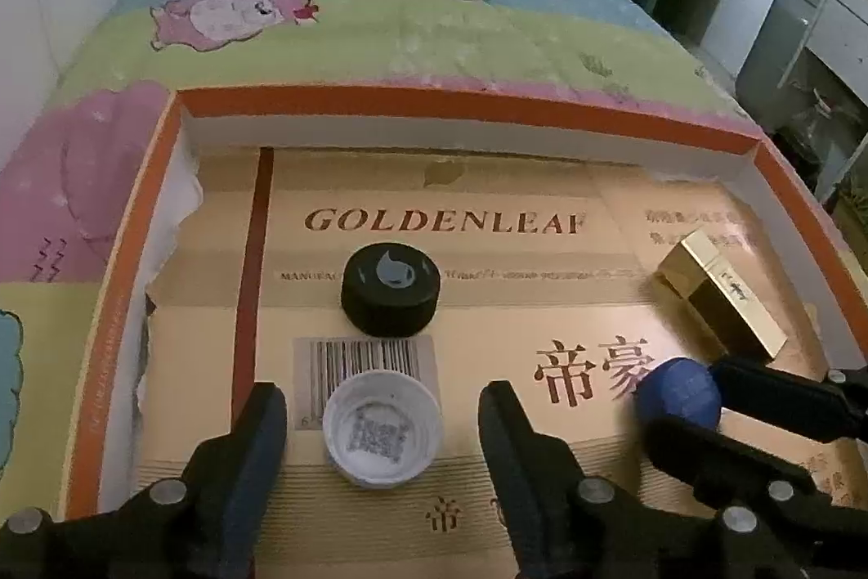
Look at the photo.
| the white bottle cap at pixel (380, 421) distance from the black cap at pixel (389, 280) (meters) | 0.041 |
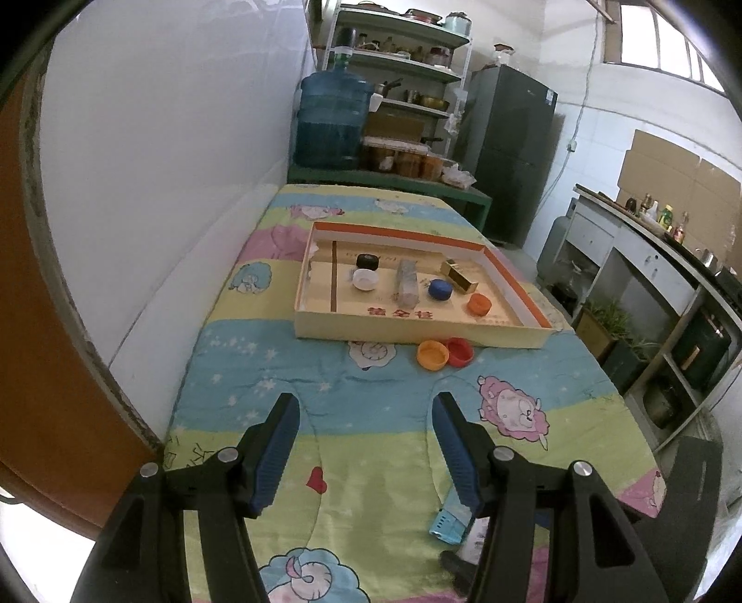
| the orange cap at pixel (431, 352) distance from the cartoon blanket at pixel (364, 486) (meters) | 0.146 |
